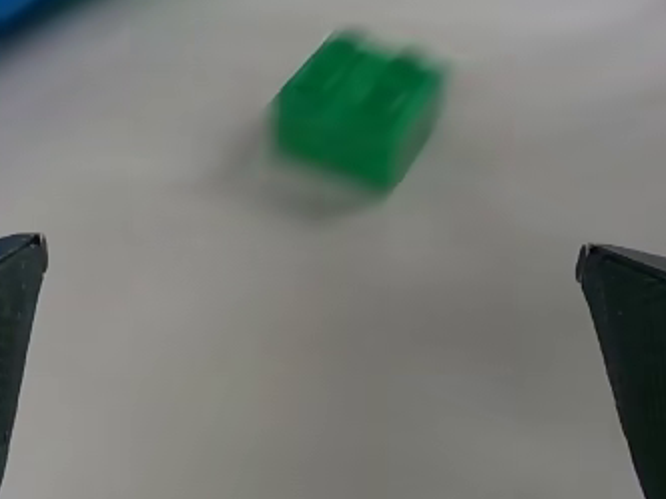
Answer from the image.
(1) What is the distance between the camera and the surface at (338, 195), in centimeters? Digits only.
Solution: 19.0
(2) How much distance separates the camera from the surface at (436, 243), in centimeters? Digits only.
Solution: 17.9
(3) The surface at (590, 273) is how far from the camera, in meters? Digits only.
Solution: 0.104
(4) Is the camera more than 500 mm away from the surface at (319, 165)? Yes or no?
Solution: No
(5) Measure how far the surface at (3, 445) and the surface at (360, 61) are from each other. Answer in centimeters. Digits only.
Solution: 14.4
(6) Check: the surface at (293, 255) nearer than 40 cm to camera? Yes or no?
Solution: Yes
